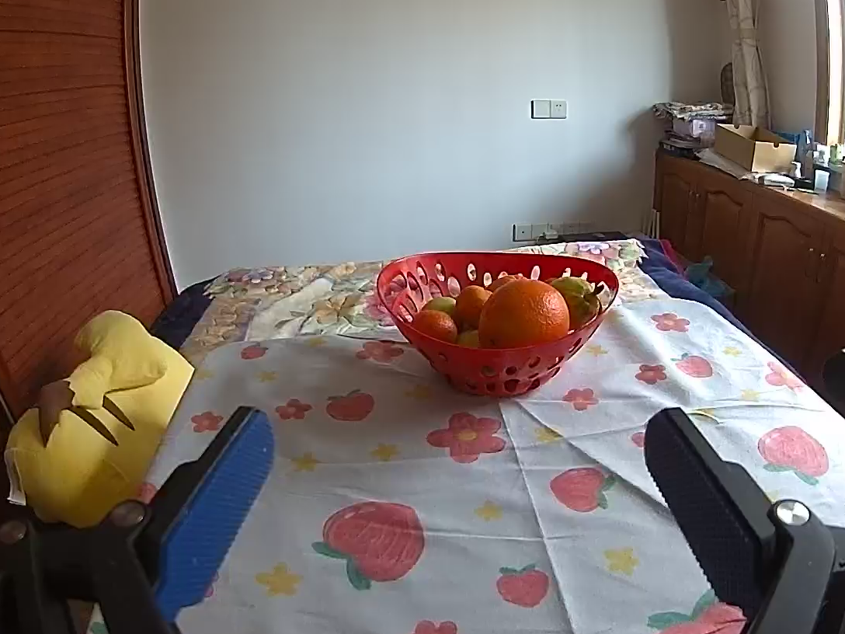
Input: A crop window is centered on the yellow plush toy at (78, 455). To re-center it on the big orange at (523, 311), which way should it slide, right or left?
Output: Right
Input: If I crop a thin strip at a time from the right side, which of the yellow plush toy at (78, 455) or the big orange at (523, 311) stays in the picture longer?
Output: The yellow plush toy
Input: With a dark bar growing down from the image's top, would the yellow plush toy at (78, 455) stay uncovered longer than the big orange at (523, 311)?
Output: Yes
